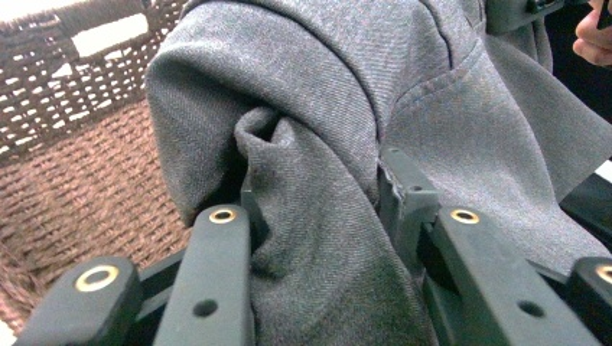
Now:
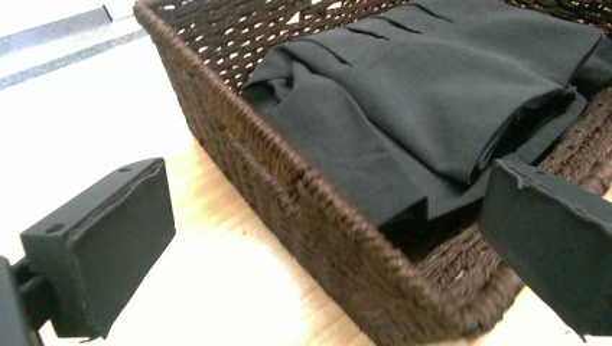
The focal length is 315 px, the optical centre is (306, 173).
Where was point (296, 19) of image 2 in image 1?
[66, 70]
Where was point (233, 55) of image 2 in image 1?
out of view
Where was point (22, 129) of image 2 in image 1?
out of view
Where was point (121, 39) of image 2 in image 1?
out of view
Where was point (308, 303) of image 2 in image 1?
out of view
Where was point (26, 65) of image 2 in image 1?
out of view
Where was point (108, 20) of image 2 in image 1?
out of view
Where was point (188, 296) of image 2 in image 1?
out of view
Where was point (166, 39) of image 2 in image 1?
out of view
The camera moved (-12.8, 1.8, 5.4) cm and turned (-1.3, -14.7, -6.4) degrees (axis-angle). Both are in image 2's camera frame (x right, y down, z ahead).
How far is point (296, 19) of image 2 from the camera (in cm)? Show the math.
In image 1: (66, 70)
Lens distortion: small
Without the rotation = (66, 70) rotated by (1.3, 14.7, 6.4) degrees = (184, 58)
Shift in x = 184 − 296 = -112 px
Pixels from centre = 184 − 306 = -122 px
Depth = (focal length × move right − pixels from centre × move ahead) ÷ shift = (315 × (-12.8) − (-122) × 5.4) ÷ (-112) = (-4032 − (-658.8)) ÷ (-112) = -3373.2 ÷ (-112) = 30.1 cm
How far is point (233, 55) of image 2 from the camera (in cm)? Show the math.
In image 1: out of view, so can't triangulate
Estimated depth ≈ 28.0 cm
